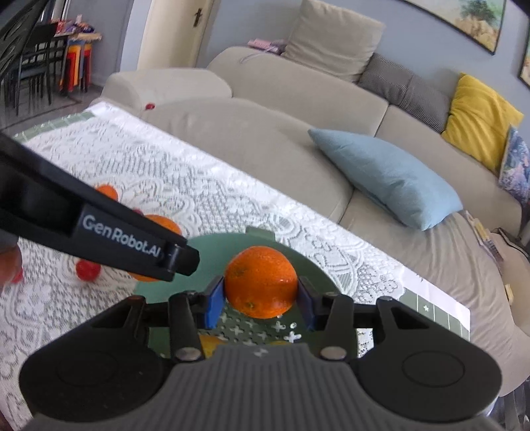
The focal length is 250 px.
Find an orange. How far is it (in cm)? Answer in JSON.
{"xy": [260, 277], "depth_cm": 12.5}
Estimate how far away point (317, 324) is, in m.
0.096
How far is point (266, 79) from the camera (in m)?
1.119
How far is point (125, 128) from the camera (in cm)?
56.3
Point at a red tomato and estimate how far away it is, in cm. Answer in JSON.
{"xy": [87, 270], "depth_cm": 23.0}
